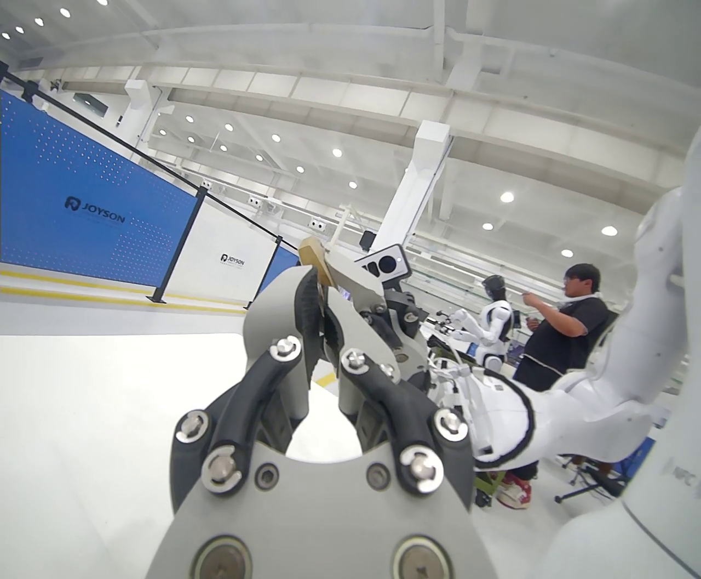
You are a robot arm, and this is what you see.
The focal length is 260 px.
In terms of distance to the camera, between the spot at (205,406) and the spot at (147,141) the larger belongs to the spot at (147,141).
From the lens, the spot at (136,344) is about forty-eight centimetres away.
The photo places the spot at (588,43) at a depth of three hundred eighty-three centimetres.
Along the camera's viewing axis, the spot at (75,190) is one hundred fifty-four centimetres out.
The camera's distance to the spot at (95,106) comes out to eight hundred five centimetres.
